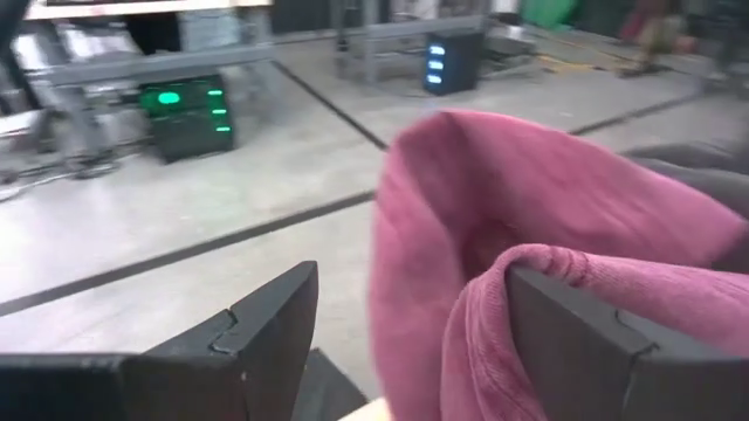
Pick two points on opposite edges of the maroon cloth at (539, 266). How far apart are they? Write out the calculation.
Real size ≈ 14.6 cm
Opposite edges: (372, 266), (702, 266)
Size in pixels = 702 - 372 = 330 px
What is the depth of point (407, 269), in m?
0.169
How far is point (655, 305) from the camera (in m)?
0.112
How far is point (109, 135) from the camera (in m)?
2.522
